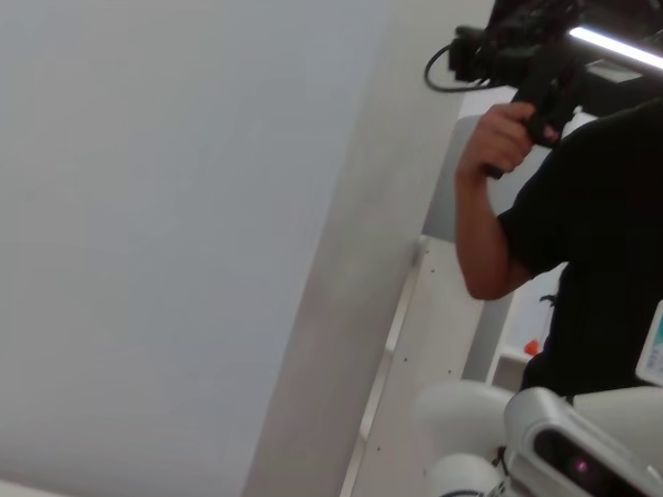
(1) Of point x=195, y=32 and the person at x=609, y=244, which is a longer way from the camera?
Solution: person at x=609, y=244
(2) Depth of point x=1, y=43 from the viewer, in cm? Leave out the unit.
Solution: 62.2
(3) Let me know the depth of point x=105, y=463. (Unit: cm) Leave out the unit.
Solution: 68.8
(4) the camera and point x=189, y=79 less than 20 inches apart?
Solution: Nope.
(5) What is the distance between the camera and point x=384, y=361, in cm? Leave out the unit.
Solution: 154.9
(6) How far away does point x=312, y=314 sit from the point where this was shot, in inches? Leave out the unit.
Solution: 58.2
